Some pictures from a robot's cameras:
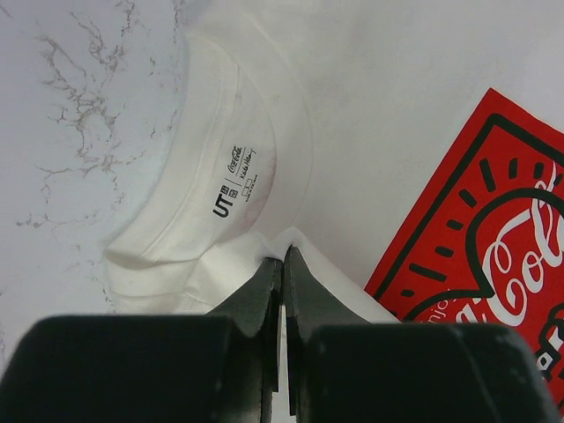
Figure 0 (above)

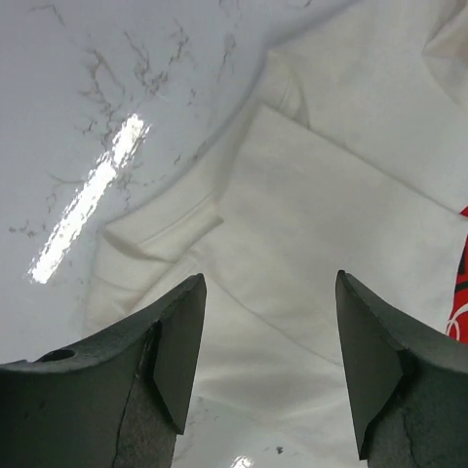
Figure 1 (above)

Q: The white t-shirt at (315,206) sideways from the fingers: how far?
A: 3.1 cm right
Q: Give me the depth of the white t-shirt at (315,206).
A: about 25.5 cm
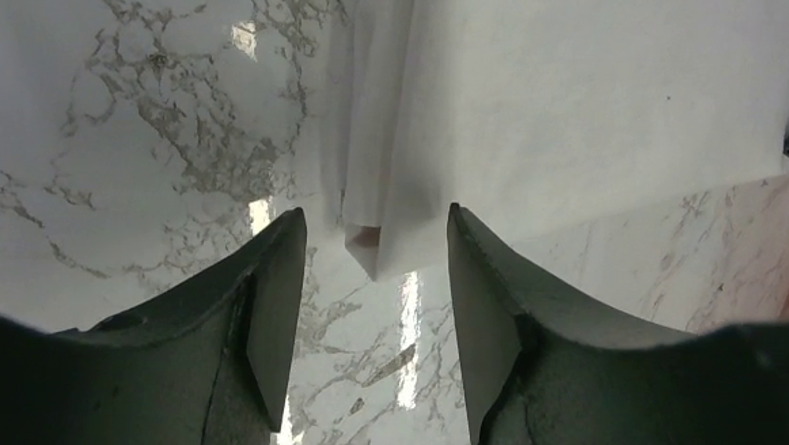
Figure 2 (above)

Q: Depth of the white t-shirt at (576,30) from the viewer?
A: about 16.7 cm
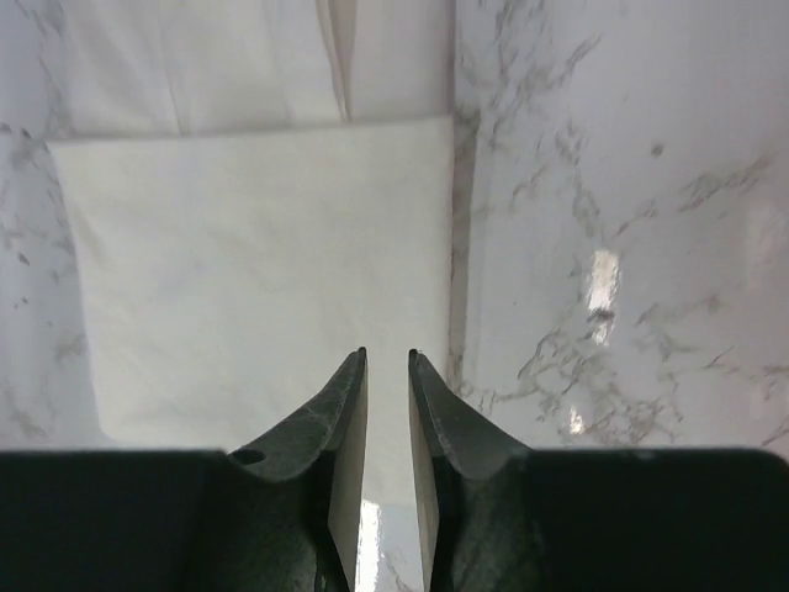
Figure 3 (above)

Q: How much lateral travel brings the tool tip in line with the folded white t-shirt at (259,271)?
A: 7.9 cm left
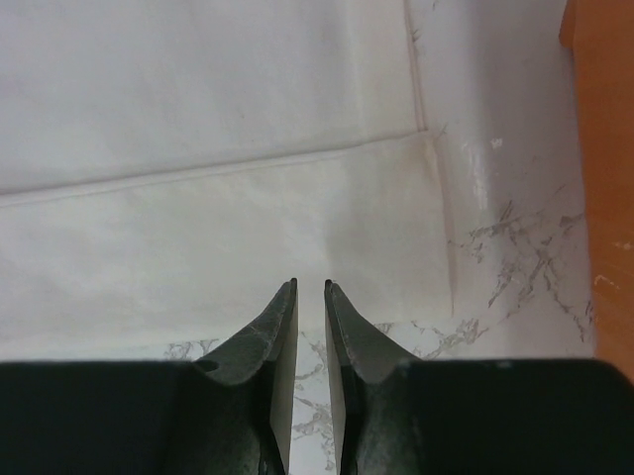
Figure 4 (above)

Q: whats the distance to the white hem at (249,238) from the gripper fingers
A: about 5.9 cm
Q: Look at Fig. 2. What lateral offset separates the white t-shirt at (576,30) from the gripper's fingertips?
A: 6.4 cm right
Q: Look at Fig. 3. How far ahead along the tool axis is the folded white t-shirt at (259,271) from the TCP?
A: about 12.4 cm
